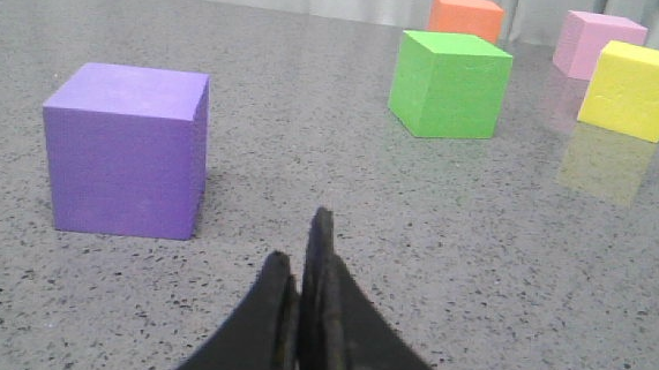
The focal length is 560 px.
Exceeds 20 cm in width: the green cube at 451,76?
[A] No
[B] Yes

[A] No

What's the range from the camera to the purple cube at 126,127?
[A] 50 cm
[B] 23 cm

[B] 23 cm

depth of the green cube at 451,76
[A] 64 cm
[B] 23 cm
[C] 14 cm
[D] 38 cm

[D] 38 cm

